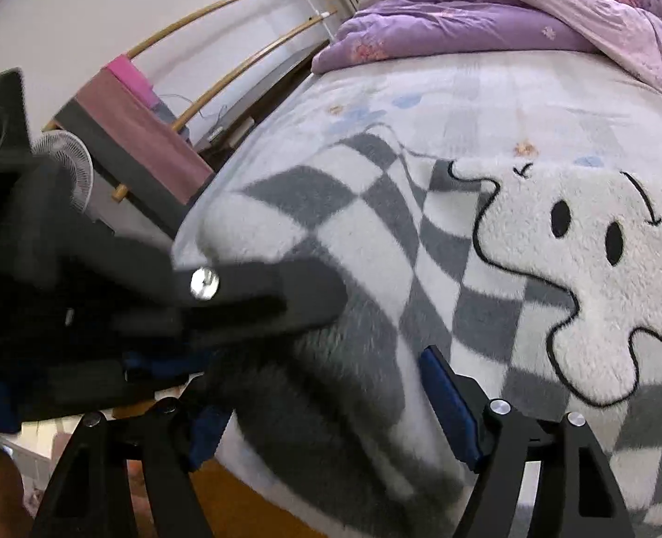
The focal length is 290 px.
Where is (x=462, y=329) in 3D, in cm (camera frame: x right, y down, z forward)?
(9.2, 4.2, 18.4)

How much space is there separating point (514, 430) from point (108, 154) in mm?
1257

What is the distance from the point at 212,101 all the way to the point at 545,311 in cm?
175.4

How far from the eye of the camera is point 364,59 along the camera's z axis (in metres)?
0.630

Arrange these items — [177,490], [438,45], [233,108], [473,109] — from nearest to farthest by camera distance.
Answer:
[177,490] → [473,109] → [438,45] → [233,108]

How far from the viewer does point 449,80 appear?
0.429 metres

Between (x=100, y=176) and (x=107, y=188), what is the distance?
6.2 cm

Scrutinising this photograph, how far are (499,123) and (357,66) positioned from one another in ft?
1.733

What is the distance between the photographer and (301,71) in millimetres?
1549

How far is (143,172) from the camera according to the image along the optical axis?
36.33 inches

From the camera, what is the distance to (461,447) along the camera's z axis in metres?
0.067

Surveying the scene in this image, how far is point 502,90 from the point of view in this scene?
1.176 ft

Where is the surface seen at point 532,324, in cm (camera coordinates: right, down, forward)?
(13.8, 3.7, 16.1)

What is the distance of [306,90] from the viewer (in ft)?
2.305

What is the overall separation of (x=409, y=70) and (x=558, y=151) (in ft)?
1.368

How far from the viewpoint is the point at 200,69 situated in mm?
1285

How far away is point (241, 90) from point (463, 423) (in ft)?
6.415

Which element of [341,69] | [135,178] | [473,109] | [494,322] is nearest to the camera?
[494,322]

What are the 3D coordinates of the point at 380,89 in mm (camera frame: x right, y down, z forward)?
(99, -363, 498)

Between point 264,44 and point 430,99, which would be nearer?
point 430,99

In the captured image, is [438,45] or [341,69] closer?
[438,45]

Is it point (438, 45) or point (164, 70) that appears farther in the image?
point (164, 70)

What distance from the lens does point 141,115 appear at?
84.3 centimetres
